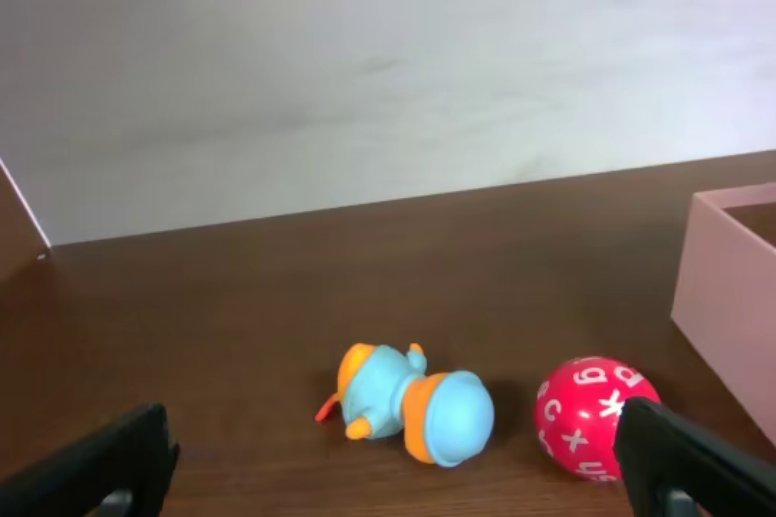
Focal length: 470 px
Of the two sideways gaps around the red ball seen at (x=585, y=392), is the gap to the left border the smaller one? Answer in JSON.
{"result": "no"}
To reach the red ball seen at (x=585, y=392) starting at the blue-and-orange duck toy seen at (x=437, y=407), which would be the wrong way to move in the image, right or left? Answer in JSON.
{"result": "left"}
